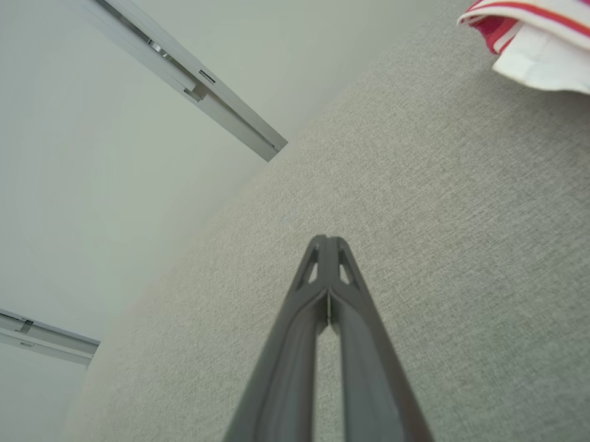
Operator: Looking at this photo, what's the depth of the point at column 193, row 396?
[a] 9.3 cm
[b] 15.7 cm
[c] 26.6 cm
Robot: [c] 26.6 cm
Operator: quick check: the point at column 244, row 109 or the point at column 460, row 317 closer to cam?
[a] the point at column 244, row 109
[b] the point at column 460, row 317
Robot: [b] the point at column 460, row 317
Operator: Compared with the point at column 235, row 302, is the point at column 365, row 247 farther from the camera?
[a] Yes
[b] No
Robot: [b] No
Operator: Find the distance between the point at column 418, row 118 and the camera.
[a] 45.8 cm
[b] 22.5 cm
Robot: [b] 22.5 cm
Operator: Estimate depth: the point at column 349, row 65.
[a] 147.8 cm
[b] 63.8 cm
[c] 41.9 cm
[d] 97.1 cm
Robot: [b] 63.8 cm
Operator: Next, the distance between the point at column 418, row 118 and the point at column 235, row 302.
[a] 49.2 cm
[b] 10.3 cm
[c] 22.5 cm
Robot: [c] 22.5 cm
